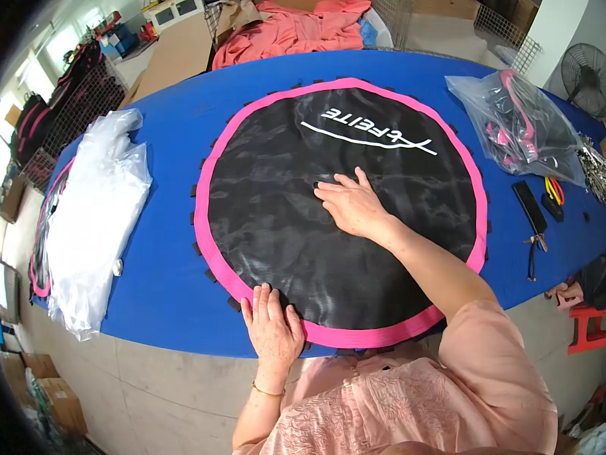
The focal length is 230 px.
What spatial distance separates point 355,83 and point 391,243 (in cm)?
54.9

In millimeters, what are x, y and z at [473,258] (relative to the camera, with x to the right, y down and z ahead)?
(347, 65, 384)

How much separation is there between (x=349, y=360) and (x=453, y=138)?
0.623 m

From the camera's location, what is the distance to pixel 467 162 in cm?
49.1

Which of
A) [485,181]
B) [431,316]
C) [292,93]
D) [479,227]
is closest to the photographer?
[431,316]

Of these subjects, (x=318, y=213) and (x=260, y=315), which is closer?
(x=260, y=315)

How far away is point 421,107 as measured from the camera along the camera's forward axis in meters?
0.553

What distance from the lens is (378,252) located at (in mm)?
434

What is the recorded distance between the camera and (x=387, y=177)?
0.501m

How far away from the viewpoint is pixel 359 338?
0.391 meters

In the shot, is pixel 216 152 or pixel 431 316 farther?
pixel 216 152

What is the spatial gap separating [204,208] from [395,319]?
48.2 cm

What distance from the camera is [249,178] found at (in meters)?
0.526

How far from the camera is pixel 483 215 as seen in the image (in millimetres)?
437

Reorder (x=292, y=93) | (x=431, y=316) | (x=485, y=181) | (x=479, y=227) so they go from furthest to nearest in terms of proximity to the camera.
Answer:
(x=292, y=93) → (x=485, y=181) → (x=479, y=227) → (x=431, y=316)

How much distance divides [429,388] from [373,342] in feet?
0.623

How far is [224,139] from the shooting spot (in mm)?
582

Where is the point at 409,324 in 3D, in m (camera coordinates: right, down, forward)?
(0.198, 0.187, 0.382)

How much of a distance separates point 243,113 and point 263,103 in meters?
0.063

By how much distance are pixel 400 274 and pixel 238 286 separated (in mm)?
321

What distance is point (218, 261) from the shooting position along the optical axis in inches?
18.33

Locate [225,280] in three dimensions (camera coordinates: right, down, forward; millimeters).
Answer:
(-159, 108, 452)
